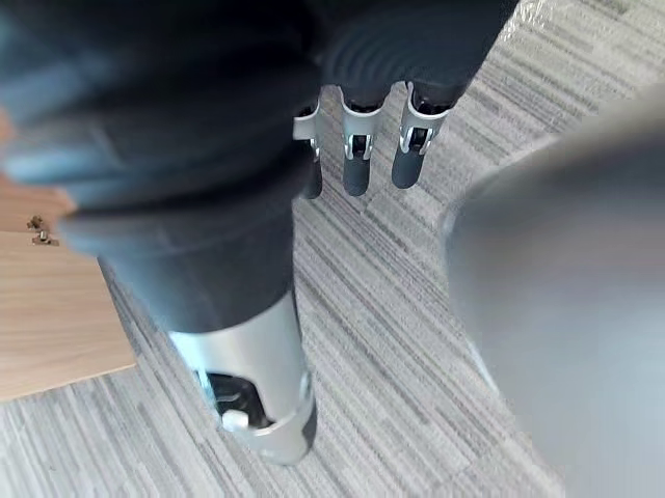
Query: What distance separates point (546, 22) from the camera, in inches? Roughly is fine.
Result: 20 in.
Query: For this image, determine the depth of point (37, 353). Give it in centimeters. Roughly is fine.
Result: 71 cm.
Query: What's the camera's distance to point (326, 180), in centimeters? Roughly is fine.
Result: 69 cm.
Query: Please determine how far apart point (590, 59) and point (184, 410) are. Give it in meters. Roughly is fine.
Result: 1.14 m.
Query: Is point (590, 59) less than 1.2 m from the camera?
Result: Yes.
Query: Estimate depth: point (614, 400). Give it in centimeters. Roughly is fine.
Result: 13 cm.
